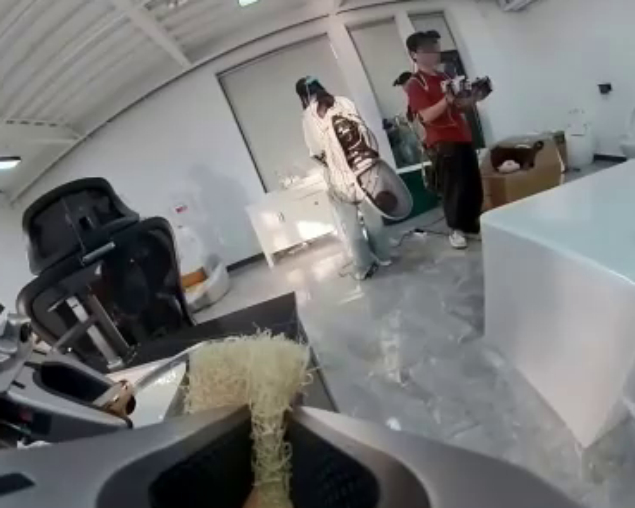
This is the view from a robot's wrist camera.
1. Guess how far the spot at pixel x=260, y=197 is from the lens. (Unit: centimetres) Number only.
330.4
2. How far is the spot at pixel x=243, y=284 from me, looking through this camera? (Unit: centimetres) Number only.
277.2
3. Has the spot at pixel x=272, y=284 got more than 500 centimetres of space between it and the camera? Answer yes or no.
No
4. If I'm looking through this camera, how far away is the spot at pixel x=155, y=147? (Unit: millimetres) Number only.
2891
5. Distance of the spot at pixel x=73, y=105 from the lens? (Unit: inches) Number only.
83.1
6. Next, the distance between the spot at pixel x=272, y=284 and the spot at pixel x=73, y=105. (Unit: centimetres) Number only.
329.2
